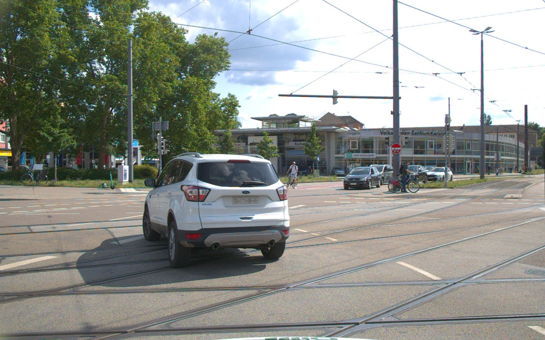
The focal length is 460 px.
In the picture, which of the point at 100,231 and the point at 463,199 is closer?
the point at 100,231

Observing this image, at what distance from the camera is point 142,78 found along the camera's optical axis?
48054 millimetres

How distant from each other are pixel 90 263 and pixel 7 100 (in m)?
38.3

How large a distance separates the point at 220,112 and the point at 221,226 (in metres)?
48.4

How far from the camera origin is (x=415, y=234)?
1022cm

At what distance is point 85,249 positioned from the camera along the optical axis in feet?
27.9

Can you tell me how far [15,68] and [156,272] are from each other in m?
40.1

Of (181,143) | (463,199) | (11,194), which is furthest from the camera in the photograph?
(181,143)

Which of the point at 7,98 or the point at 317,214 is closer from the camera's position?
the point at 317,214

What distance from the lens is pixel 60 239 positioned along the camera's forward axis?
943 centimetres

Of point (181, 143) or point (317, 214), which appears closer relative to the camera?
point (317, 214)

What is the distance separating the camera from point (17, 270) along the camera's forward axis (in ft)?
22.3

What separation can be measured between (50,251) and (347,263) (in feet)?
17.5

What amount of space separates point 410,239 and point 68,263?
6.48 m

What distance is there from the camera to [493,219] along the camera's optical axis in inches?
506

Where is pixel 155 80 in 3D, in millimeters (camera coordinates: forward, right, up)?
(45020, -11965, 8188)

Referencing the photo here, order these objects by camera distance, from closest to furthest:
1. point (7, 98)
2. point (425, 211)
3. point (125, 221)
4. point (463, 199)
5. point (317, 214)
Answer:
point (125, 221)
point (317, 214)
point (425, 211)
point (463, 199)
point (7, 98)

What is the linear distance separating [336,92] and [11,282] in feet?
83.0

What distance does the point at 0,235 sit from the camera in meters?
10.2

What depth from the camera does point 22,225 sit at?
11948mm

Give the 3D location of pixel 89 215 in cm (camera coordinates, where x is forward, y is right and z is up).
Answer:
(1422, -581, -144)

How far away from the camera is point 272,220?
6.42 m

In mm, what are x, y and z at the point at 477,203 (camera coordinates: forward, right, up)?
(18414, 8045, -1383)
